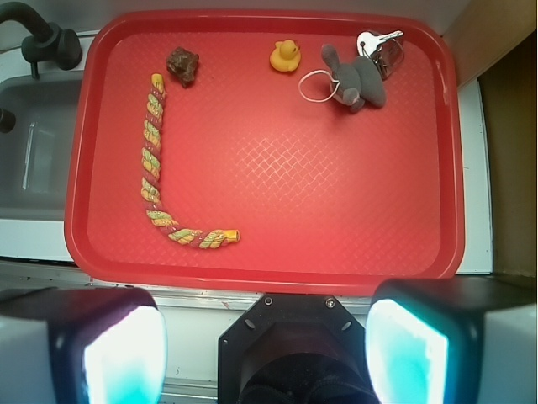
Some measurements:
Query: In a top-bottom mirrored copy of this photo, which side shows the grey faucet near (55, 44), right or left?
Result: Left.
Query: If you tore the picture into two strips with a vertical tear separating the grey faucet from the yellow toy duck, which strip would the yellow toy duck be on, the right or left strip?
Result: Right.
